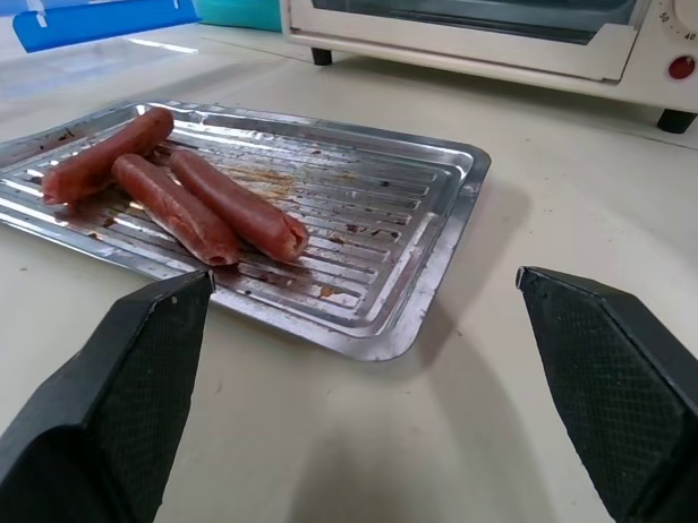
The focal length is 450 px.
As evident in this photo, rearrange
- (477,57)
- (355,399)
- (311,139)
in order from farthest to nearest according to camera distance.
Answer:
(477,57) > (311,139) > (355,399)

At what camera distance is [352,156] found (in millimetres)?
244

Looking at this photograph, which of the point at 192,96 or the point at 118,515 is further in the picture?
the point at 192,96

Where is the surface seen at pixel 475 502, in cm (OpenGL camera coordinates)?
(3.0, -5.6, -10.3)

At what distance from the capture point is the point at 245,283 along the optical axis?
0.158m

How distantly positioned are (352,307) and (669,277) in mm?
128

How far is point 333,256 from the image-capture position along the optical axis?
17.3cm

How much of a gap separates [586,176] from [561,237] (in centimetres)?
7.2

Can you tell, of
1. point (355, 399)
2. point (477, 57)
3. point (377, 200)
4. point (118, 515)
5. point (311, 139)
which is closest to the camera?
point (118, 515)

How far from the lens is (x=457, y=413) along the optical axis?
4.82 inches

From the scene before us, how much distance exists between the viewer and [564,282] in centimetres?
8.3

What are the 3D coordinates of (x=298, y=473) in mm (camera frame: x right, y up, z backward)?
(-13, -52, -109)

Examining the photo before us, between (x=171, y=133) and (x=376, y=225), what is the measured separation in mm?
161

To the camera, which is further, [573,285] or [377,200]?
[377,200]

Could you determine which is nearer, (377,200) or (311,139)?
(377,200)

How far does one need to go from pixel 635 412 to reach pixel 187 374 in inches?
2.95

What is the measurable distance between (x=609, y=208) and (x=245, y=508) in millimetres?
206

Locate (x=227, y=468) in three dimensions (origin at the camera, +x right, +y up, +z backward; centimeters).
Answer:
(-3.0, -5.1, -10.9)

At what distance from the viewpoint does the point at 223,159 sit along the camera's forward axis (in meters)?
0.249

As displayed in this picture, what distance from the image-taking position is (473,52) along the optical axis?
0.322 metres

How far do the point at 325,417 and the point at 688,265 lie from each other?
0.162 m

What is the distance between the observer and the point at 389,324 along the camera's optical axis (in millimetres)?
134

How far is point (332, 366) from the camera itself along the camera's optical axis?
136mm
